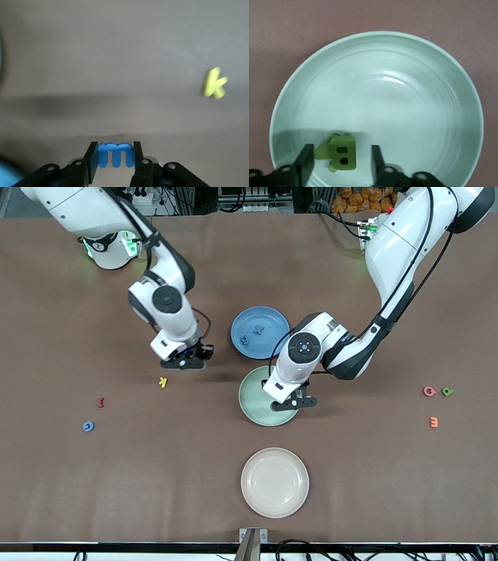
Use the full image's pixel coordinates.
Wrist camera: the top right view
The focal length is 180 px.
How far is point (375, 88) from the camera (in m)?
0.178
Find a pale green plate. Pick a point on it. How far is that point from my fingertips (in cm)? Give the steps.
Where the fingertips would meet: pixel (342, 159), depth ~ 16.4 cm
Pale green plate: pixel (389, 94), depth ~ 18.0 cm
Ahead = object depth - fingertip depth = 18.0 - 16.4 = 1.6 cm
Right of the fingertips ~ 4.6 cm
Down from the fingertips ~ -5.9 cm
Straight-line distance = sqrt(ahead**2 + right**2 + down**2) = sqrt(1.6**2 + 4.6**2 + (-5.9)**2) = 7.7 cm
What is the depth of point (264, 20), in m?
0.164
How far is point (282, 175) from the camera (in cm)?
10.8
